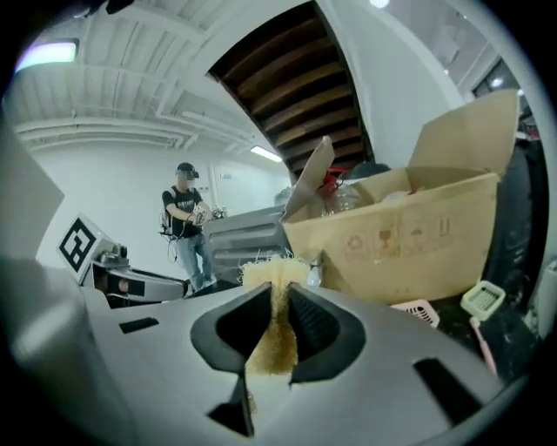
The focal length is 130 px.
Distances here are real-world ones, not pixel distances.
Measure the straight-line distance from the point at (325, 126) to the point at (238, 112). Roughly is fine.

120 cm

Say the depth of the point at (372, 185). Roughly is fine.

61 cm

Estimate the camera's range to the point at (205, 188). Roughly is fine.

218 cm

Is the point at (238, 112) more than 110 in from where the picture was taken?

no

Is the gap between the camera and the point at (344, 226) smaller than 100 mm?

no

